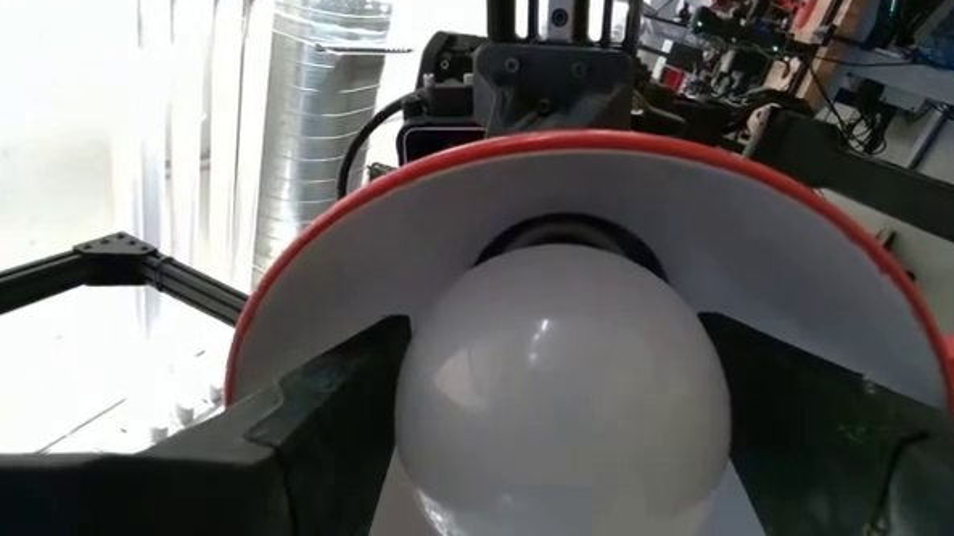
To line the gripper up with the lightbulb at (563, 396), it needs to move 0.4 cm left.
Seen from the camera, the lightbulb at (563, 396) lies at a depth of 7.0 cm.
